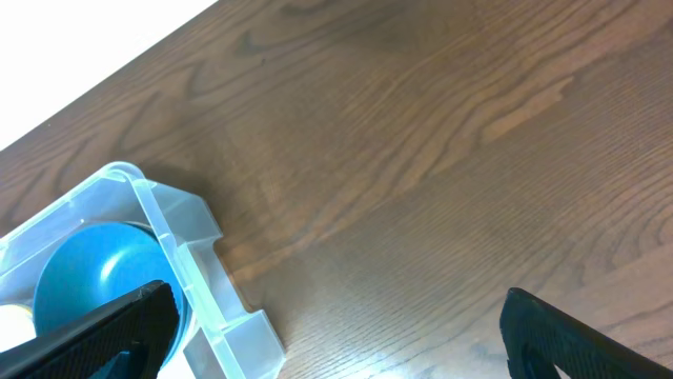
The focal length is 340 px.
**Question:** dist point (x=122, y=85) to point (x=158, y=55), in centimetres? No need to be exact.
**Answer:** Around 7 centimetres, point to point.

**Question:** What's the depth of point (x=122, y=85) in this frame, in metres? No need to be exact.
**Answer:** Its depth is about 0.48 metres.

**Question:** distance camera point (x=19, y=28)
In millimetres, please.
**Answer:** The depth is 392 millimetres.

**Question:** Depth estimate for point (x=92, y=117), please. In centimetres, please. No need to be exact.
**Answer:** It's 49 centimetres away.

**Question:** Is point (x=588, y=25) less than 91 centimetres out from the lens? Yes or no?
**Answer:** yes

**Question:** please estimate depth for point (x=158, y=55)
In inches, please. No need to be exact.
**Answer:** Close to 19 inches.

